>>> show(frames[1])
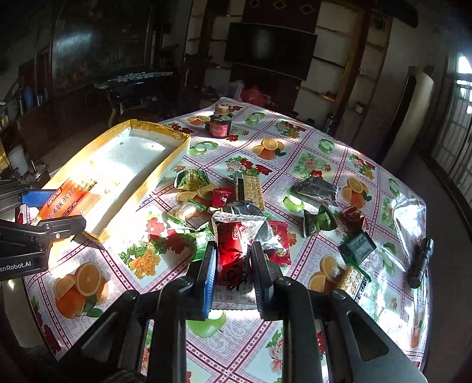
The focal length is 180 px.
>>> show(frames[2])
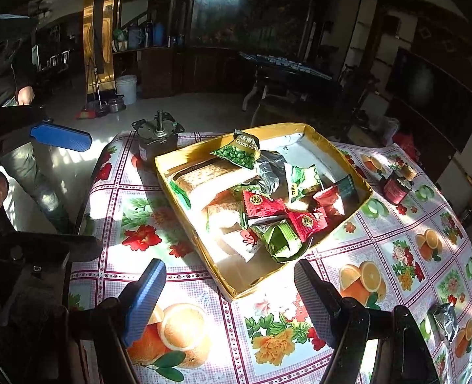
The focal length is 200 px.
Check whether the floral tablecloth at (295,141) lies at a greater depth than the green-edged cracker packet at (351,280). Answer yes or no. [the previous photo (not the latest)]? Yes.
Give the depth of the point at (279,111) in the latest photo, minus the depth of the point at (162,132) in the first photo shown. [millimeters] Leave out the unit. 983
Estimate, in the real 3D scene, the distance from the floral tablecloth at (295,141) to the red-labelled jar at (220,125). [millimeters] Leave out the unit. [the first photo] 203
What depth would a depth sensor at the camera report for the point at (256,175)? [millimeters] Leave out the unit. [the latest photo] 243
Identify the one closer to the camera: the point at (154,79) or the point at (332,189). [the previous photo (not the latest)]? point at (332,189)
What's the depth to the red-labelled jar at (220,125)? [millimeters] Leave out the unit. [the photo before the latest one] 432
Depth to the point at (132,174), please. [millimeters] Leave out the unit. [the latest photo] 252
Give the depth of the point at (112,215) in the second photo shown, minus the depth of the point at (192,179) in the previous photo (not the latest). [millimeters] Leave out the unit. -92
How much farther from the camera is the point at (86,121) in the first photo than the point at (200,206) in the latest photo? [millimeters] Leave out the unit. 1602
